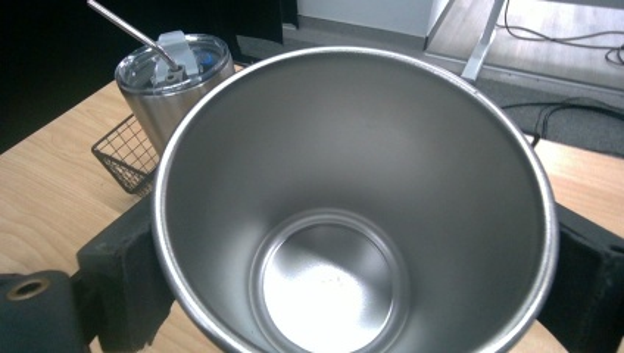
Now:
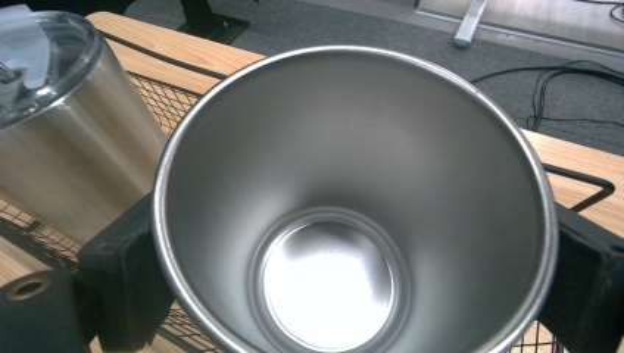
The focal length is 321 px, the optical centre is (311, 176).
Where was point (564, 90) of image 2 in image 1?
[565, 123]
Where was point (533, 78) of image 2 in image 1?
[535, 112]
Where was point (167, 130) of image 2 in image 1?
hidden
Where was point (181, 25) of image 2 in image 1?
hidden
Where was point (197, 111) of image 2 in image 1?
on the gripper
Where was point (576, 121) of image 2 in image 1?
hidden
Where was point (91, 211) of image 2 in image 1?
hidden
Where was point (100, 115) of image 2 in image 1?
hidden
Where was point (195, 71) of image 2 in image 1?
hidden
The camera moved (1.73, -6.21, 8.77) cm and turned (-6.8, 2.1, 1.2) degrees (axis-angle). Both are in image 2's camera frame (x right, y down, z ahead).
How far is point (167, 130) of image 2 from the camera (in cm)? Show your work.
Match in image 1: hidden, so can't triangulate
Depth ≈ 33.4 cm
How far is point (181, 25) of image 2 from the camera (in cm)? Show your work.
Match in image 1: hidden, so can't triangulate
Depth ≈ 153.3 cm
